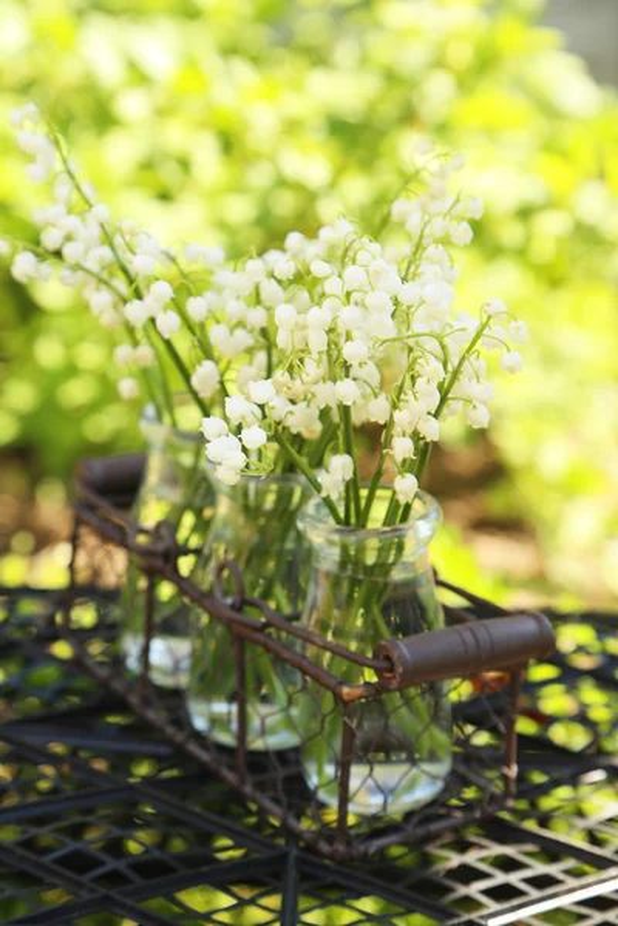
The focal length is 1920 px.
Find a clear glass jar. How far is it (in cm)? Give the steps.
Pixel: (362, 619)
Edges: (380, 490), (383, 814)
Apparent size = √((383 - 380)² + (814 - 490)²) = 324 px
True size ≈ 13.5 cm
Distance = focal length · true size / apparent size = 1920 · 13.5 / 324 = 80.0 cm
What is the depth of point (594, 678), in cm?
98.0
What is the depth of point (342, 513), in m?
0.81
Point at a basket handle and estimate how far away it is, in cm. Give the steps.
Pixel: (464, 650)
Edges: (377, 670), (553, 633)
Apparent size = √((553 - 377)² + (670 - 633)²) = 180 px
True size ≈ 7.3 cm
Distance = focal length · true size / apparent size = 1920 · 7.3 / 180 = 77.9 cm
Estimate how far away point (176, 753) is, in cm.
89.8
